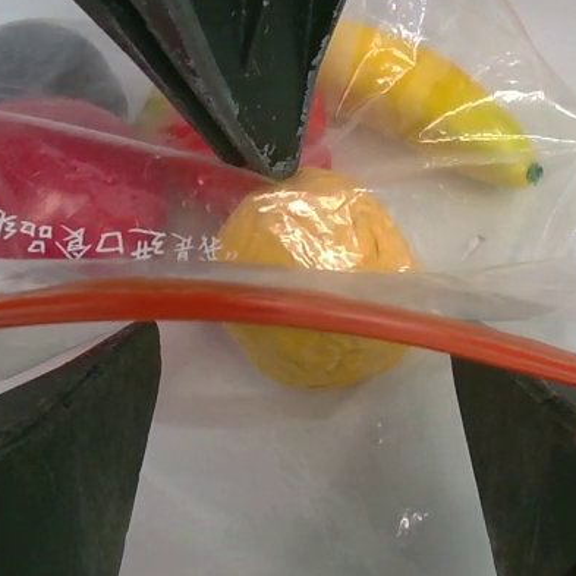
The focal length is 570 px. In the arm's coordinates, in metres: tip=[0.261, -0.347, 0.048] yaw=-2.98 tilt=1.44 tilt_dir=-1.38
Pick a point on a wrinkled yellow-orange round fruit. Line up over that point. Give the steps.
Wrinkled yellow-orange round fruit: at (317, 222)
Going straight down, the gripper lands at: (305, 334)
Gap right in the image ≈ 0.008 m
Gap up in the image ≈ 0.019 m
Image right, in the arm's axes = (cos(yaw), sin(yaw)) = (cos(-2.98), sin(-2.98)) = (-0.987, -0.161)
Image up, in the arm's axes = (-sin(yaw), cos(yaw)) = (0.161, -0.987)
Move = gap right * image right + gap up * image up = 0.008 * (-0.987, -0.161) + 0.019 * (0.161, -0.987) = (-0.005, -0.020) m
New position = tip + move = (0.261, -0.347) + (-0.005, -0.020) = (0.256, -0.367) m
Distance to move = sqrt((-0.005)^2 + (-0.020)^2) = 0.021 m
Lined up before the move (within 0.02 m)? 0.021 >= 0.02, so no
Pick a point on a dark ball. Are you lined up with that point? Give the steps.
Dark ball: at (27, 57)
Going straight down, the gripper lands at: (305, 334)
Gap right in the image ≈ -0.108 m
Gap up in the image ≈ 0.122 m
Image right, in the arm's axes = (cos(yaw), sin(yaw)) = (cos(-2.98), sin(-2.98)) = (-0.987, -0.161)
Image up, in the arm's axes = (-sin(yaw), cos(yaw)) = (0.161, -0.987)
Move = gap right * image right + gap up * image up = -0.108 * (-0.987, -0.161) + 0.122 * (0.161, -0.987) = (0.126, -0.103) m
New position = tip + move = (0.261, -0.347) + (0.126, -0.103) = (0.387, -0.450) m
Distance to move = sqrt(0.126^2 + (-0.103)^2) = 0.163 m
Lined up (within 0.02 m)? 0.163 >= 0.02, so no
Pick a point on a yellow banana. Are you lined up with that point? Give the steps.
Yellow banana: at (383, 79)
Going straight down, the gripper lands at: (305, 334)
Gap right in the image ≈ 0.027 m
Gap up in the image ≈ 0.090 m
Image right, in the arm's axes = (cos(yaw), sin(yaw)) = (cos(-2.98), sin(-2.98)) = (-0.987, -0.161)
Image up, in the arm's axes = (-sin(yaw), cos(yaw)) = (0.161, -0.987)
Move = gap right * image right + gap up * image up = 0.027 * (-0.987, -0.161) + 0.090 * (0.161, -0.987) = (-0.012, -0.093) m
New position = tip + move = (0.261, -0.347) + (-0.012, -0.093) = (0.249, -0.440) m
Distance to move = sqrt((-0.012)^2 + (-0.093)^2) = 0.094 m
Lined up (within 0.02 m)? 0.094 >= 0.02, so no
